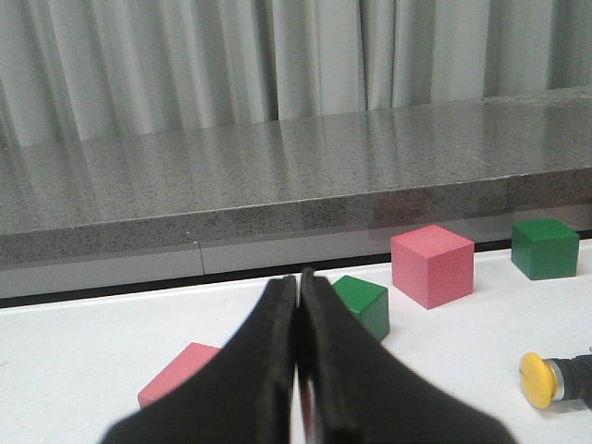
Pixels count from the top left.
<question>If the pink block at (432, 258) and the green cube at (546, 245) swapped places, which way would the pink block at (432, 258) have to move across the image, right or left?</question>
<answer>right</answer>
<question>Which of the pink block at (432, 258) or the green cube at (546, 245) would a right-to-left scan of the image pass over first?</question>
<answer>the green cube</answer>
